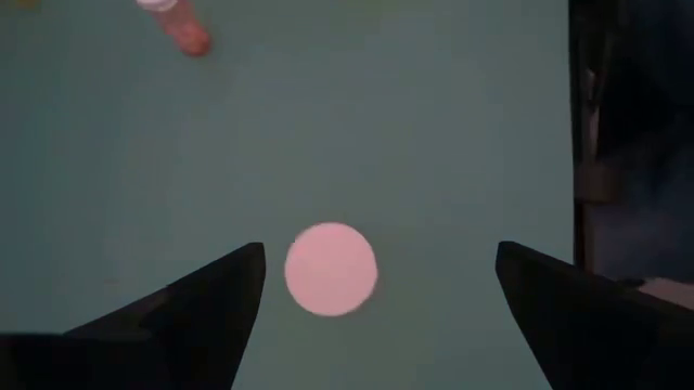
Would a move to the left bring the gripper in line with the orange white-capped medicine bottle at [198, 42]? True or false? true
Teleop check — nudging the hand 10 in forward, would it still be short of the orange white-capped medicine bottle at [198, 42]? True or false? false
